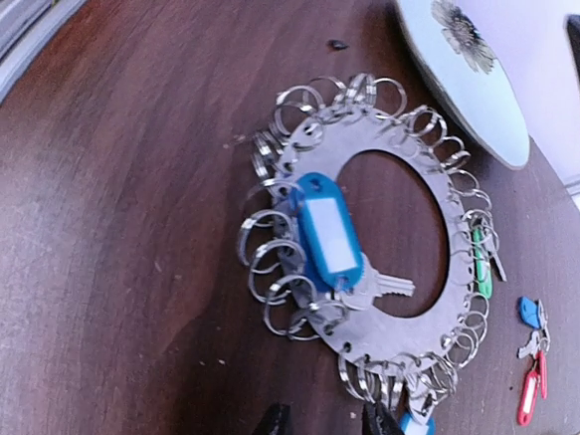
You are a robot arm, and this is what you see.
From the camera's view, which side of the blue-tagged key at pixel x=325, y=224 faces away from the blue tag at pixel x=529, y=309, left or right, so a sideways reach there won't hit the blue tag at pixel x=529, y=309?
Left.
Which way does the blue tag at pixel x=529, y=309 travel if it's shoved outward, away from the photo's middle, left or right?
Right.
Under the convention that brightness falls off with distance from the lens in a depth image, which object shows up more brightly, the blue tag at pixel x=529, y=309 or the blue-tagged key at pixel x=325, y=224?
The blue-tagged key.
